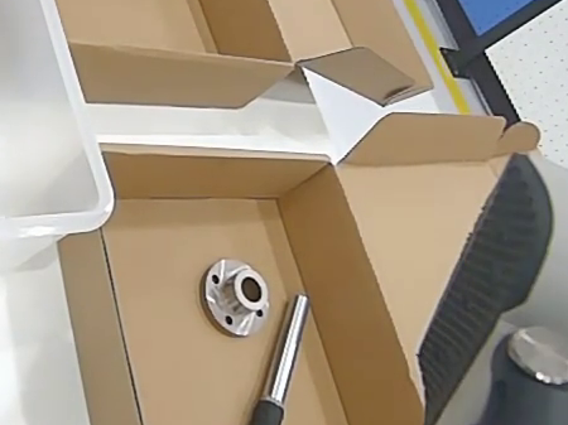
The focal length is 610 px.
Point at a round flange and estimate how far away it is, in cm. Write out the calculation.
Position in the image: (235, 291)
Edge pixels: (236, 260), (236, 334)
Size in pixels = 334 − 260 = 74 px
Real size ≈ 5.0 cm
Depth = focal length × real size ÷ size in pixels = 610 × 5.0 ÷ 74 = 41.2 cm
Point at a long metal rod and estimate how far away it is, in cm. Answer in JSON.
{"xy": [268, 413], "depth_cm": 37.7}
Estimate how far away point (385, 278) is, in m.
0.419
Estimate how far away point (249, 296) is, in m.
0.425
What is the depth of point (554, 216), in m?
0.081
